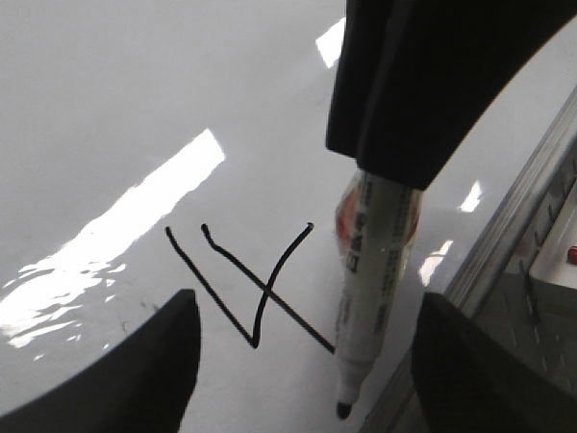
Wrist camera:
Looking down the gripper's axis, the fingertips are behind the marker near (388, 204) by 2.3 cm.
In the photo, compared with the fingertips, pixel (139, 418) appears lower.
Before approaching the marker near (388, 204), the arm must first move 2.3 cm right and 2.2 cm up.
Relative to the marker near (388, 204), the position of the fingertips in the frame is lower.
